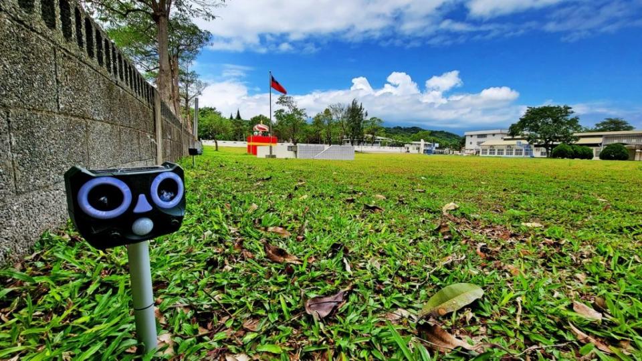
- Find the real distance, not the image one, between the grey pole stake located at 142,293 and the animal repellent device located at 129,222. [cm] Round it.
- 10 cm or so.
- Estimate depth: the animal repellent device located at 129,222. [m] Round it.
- 0.48 m, roughly.
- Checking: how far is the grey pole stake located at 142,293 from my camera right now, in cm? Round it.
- Looks like 50 cm.
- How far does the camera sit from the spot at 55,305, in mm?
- Around 529 mm.
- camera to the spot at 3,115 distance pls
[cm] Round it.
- Close to 54 cm.
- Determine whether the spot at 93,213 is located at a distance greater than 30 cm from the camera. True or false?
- True.
